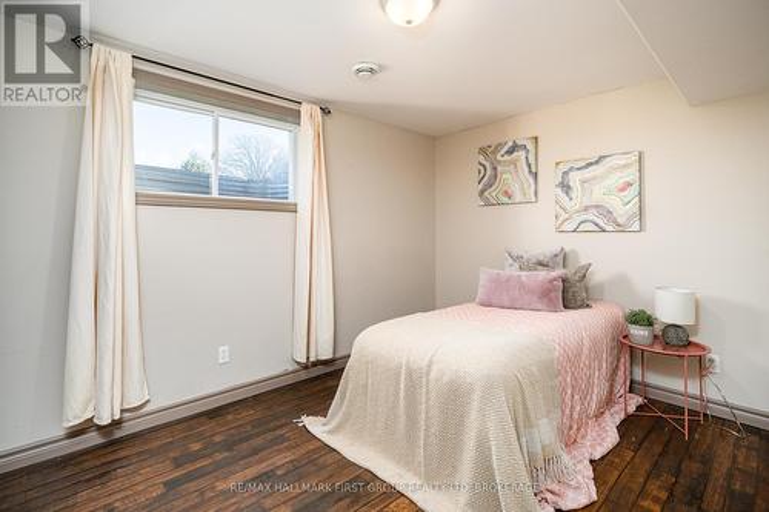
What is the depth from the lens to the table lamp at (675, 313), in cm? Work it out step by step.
Edge pixels: (675, 287), (675, 347)
True size parallel to the image plane ≈ 35.8 cm
Size in pixels = 347 - 287 = 60 px
Focal length ≈ 370 px
Depth = focal length * true size / size in pixels = 370 * 35.8 / 60 = 220.8 cm
